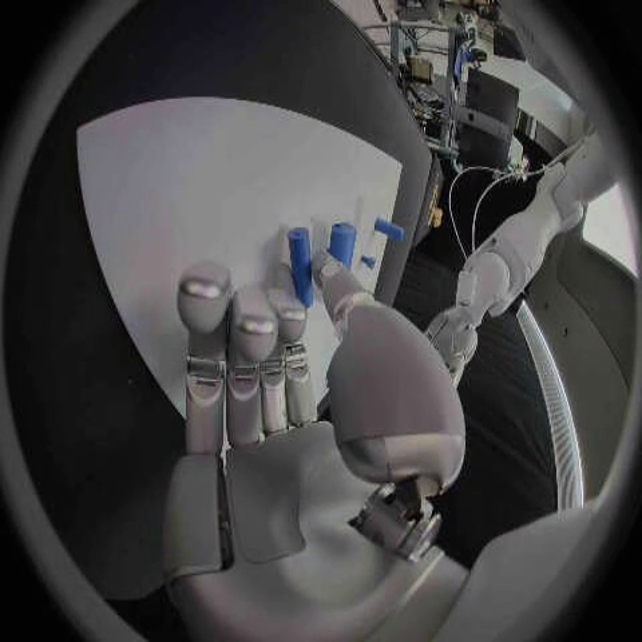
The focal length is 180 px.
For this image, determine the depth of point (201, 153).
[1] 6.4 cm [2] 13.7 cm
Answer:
1
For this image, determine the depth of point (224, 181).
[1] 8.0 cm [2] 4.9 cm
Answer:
1
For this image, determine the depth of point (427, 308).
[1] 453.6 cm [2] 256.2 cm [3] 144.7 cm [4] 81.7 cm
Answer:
3
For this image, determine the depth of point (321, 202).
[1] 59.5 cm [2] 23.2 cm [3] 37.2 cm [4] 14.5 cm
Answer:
4
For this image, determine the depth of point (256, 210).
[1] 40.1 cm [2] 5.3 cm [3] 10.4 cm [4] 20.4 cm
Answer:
3
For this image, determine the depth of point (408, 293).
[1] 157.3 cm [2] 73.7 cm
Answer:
1
